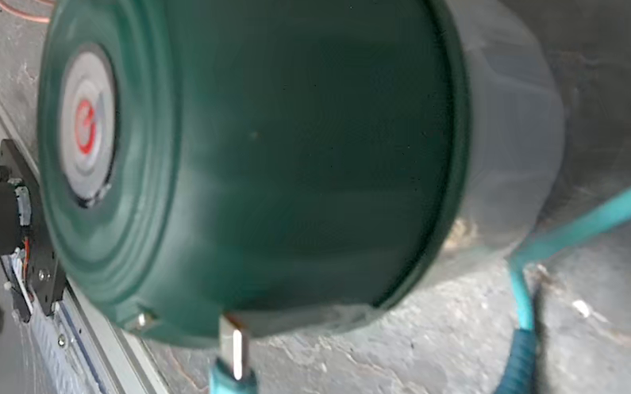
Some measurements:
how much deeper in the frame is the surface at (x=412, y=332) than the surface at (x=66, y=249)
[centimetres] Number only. 9.0
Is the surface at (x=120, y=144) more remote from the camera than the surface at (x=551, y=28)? No.
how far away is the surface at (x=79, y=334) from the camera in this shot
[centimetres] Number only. 39.6
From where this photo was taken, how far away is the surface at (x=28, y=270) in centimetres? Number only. 45.5
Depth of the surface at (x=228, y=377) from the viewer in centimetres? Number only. 8.0
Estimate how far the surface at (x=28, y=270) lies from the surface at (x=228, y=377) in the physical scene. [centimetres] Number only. 45.1
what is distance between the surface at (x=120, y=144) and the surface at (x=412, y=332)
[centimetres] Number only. 13.1
